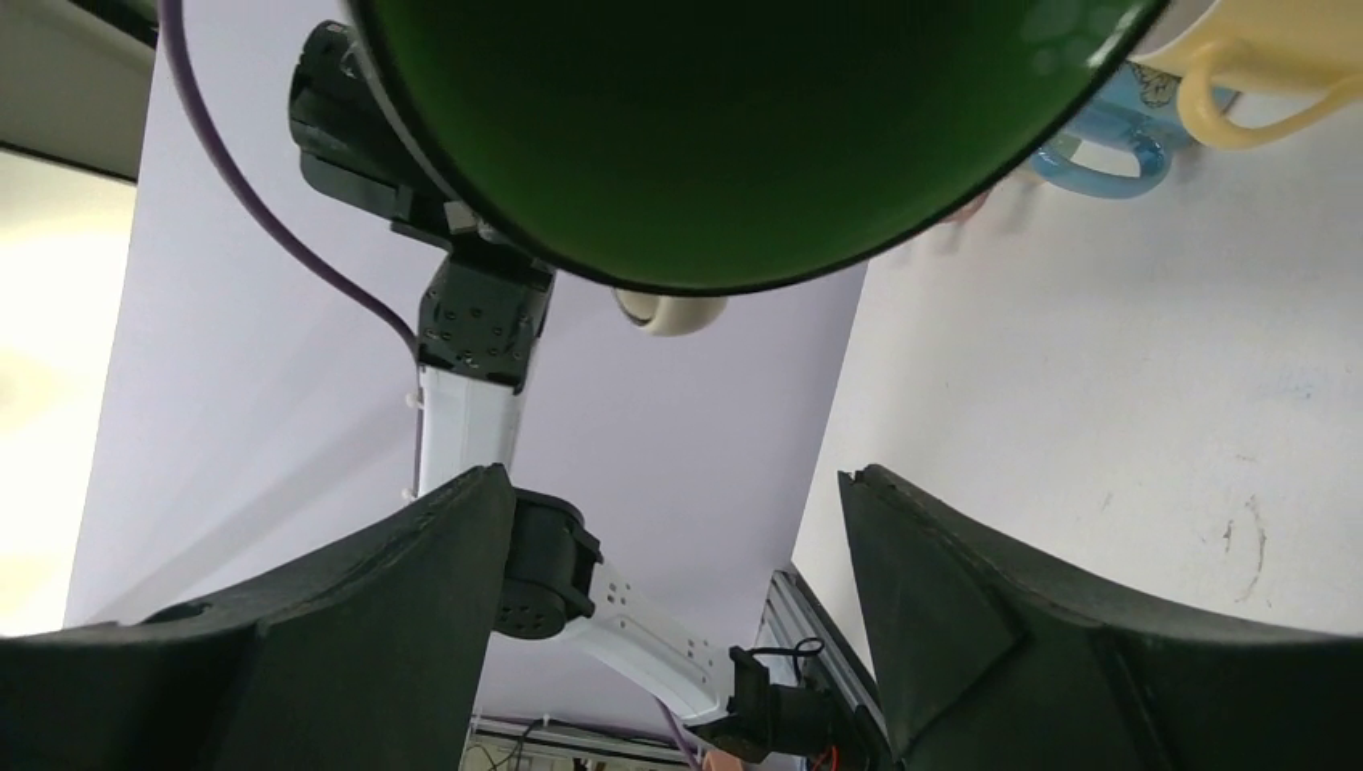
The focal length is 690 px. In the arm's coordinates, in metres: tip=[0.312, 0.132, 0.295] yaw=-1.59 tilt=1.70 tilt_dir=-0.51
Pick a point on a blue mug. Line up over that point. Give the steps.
Blue mug: at (1129, 116)
Spot straight below the gripper: right of the image
Offset right in the image ≈ 0.135 m, after correcting for the viewing angle (in raw pixels, the point is left of the landing spot)
Offset up in the image ≈ 0.275 m
Image right, in the arm's axes = (cos(yaw), sin(yaw)) = (cos(-1.59), sin(-1.59)) = (-0.019, -1.000)
Image up, in the arm's axes = (-sin(yaw), cos(yaw)) = (1.000, -0.019)
Move = offset right × image right + offset up × image up = 0.135 × (-0.019, -1.000) + 0.275 × (1.000, -0.019) = (0.272, -0.140) m
New position = tip + move = (0.312, 0.132) + (0.272, -0.140) = (0.584, -0.008) m
Length of the move = √(0.272² + (-0.140)²) = 0.306 m
Lined up already (within 0.02 m)? 0.306 ≥ 0.02, so no
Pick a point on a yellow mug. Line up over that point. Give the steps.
Yellow mug: at (1260, 47)
Spot straight below the gripper: right of the image
Offset right in the image ≈ 0.155 m, after correcting for the viewing angle (in raw pixels, the point is left of the landing spot)
Offset up in the image ≈ 0.171 m
Image right, in the arm's axes = (cos(yaw), sin(yaw)) = (cos(-1.59), sin(-1.59)) = (-0.019, -1.000)
Image up, in the arm's axes = (-sin(yaw), cos(yaw)) = (1.000, -0.019)
Move = offset right × image right + offset up × image up = 0.155 × (-0.019, -1.000) + 0.171 × (1.000, -0.019) = (0.168, -0.158) m
New position = tip + move = (0.312, 0.132) + (0.168, -0.158) = (0.480, -0.026) m
Length of the move = √(0.168² + (-0.158)²) = 0.231 m
Lined up already (within 0.02 m)? 0.231 ≥ 0.02, so no
